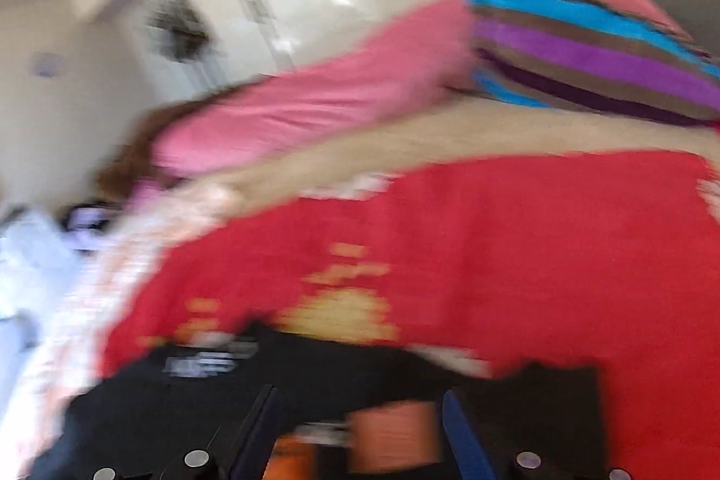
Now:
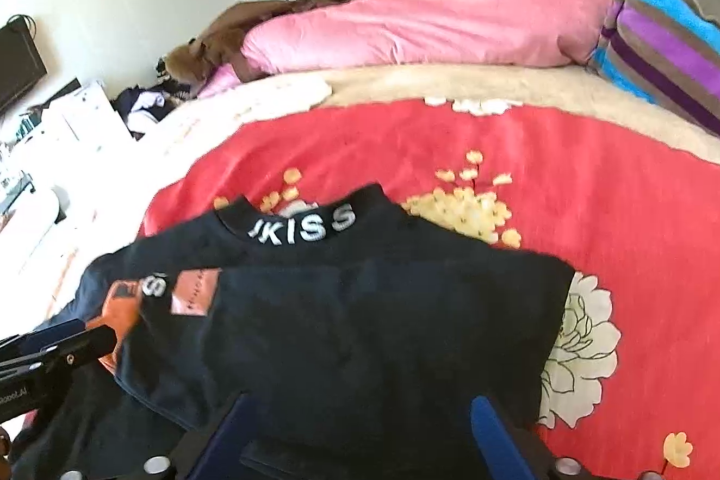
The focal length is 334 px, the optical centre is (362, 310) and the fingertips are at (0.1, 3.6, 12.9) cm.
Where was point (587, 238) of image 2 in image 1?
[459, 310]
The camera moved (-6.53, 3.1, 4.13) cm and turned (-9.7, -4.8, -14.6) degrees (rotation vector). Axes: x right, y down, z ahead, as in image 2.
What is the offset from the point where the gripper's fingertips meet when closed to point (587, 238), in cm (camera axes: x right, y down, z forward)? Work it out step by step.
In image 1: (459, 310)
Lens distortion: too large to triangulate
Estimated depth ≈ 19.6 cm
Right of the camera ≈ 16.1 cm
Down from the camera ≈ -5.2 cm
Offset = (right, down, depth) - fingertips = (16.1, -5.2, 19.6) - (0.1, 3.6, 12.9) = (16.0, -8.8, 6.7) cm
Is that point where the fingertips would close? no
